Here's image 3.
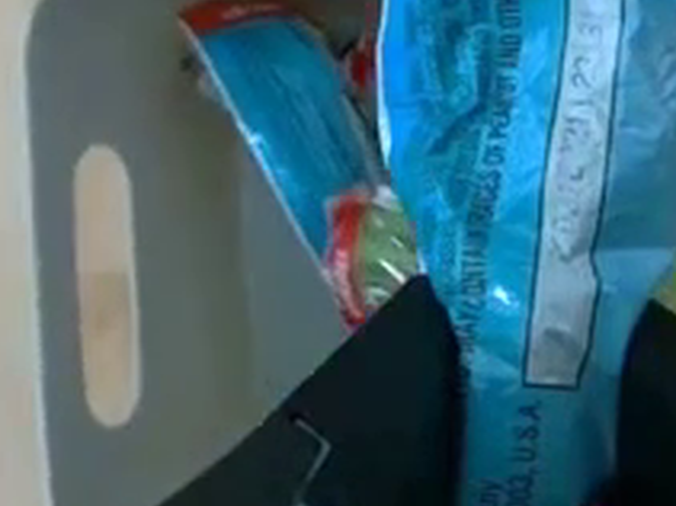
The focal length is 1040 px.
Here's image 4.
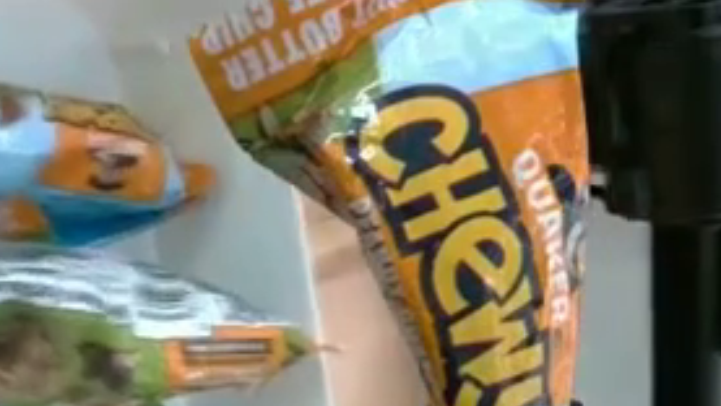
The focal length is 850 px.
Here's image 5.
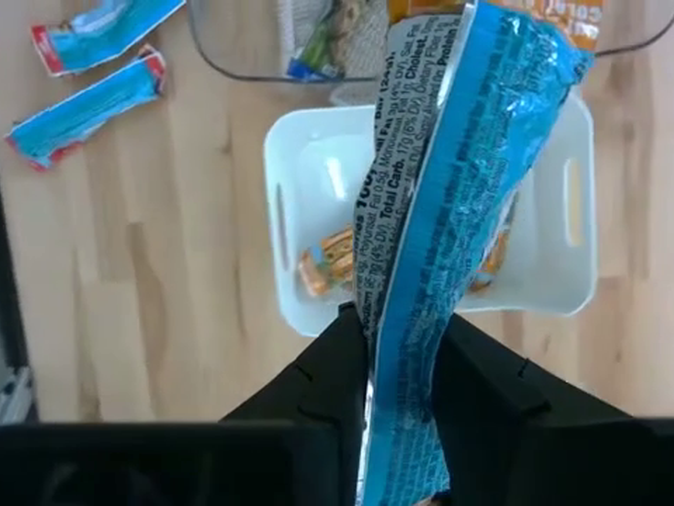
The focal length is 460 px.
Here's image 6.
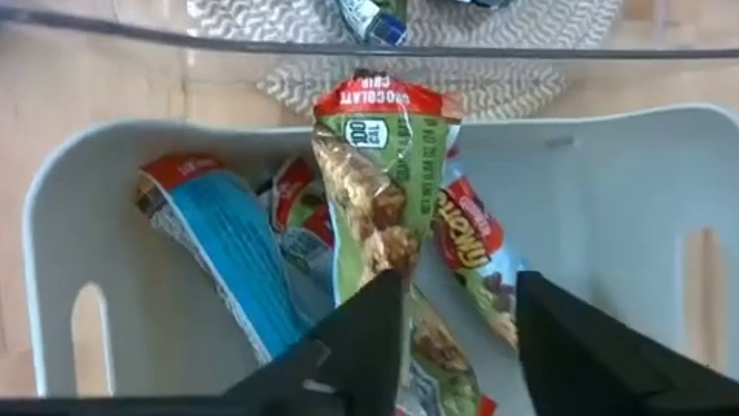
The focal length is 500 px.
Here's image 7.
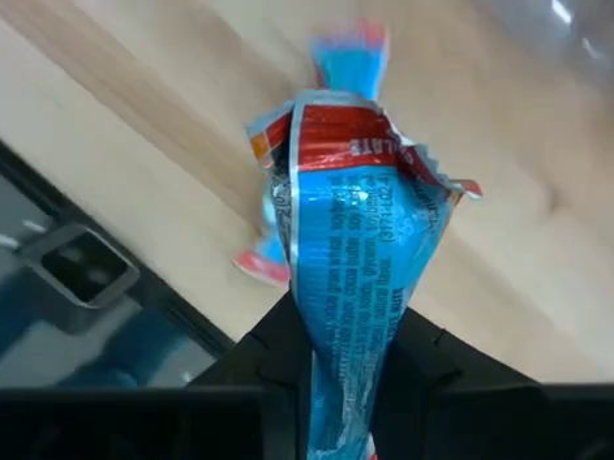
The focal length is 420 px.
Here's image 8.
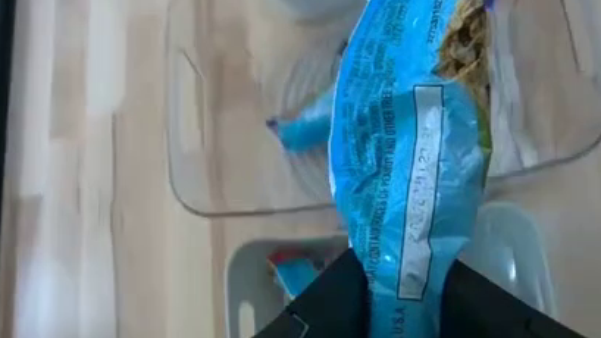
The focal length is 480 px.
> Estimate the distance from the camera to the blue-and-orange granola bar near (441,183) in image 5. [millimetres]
Approx. 82 millimetres
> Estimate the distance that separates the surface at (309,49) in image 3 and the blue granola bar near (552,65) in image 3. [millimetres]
Approx. 149 millimetres
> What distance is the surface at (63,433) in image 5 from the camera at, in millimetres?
Approx. 36 millimetres
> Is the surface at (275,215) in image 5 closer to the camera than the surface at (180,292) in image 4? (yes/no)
No
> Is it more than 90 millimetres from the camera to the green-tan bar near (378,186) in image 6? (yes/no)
Yes
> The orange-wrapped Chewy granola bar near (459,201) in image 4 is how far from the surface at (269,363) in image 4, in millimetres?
Approx. 144 millimetres
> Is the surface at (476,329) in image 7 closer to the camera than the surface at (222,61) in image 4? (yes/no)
No
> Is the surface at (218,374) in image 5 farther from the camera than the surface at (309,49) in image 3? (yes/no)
Yes
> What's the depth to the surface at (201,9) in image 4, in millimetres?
Approx. 209 millimetres
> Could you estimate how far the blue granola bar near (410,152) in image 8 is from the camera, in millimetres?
Approx. 85 millimetres
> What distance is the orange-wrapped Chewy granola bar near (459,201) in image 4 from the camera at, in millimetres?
Approx. 74 millimetres
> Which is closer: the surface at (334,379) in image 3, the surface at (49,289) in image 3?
The surface at (334,379) in image 3
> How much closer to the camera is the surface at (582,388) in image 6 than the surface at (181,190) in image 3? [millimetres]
173 millimetres
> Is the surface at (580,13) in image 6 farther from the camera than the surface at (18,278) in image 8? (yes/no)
No
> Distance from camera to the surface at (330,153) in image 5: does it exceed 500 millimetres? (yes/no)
No
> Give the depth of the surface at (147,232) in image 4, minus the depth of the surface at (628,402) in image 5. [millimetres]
-132 millimetres
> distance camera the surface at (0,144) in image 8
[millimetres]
Approx. 510 millimetres
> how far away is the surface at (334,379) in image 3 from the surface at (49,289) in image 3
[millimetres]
Approx. 136 millimetres
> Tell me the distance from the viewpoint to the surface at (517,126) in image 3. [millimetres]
Approx. 86 millimetres
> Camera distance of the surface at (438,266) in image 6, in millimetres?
Approx. 200 millimetres
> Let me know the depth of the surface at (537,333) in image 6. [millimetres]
Approx. 86 millimetres
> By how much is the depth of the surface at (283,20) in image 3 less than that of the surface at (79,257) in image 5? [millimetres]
140 millimetres
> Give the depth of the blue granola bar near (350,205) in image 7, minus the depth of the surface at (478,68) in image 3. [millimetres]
-23 millimetres
